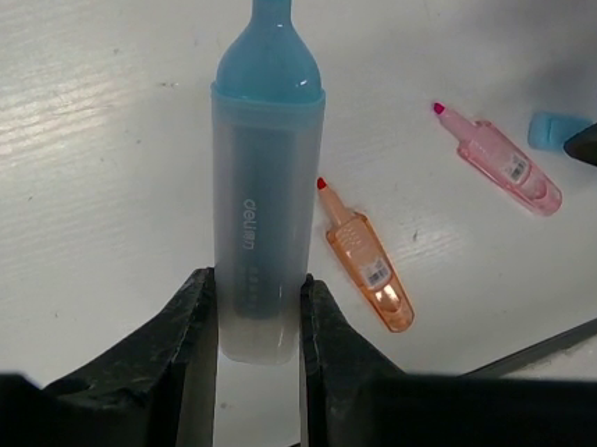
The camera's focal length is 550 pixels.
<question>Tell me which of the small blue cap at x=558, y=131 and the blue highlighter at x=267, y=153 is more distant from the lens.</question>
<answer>The small blue cap</answer>
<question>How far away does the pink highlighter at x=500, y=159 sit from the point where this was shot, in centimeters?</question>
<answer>34 cm</answer>
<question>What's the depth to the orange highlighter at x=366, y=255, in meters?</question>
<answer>0.33 m</answer>
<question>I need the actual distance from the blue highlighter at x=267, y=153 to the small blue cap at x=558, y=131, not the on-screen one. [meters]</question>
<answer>0.30 m</answer>
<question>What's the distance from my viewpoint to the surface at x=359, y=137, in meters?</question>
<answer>0.33 m</answer>
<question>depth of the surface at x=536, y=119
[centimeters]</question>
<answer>36 cm</answer>
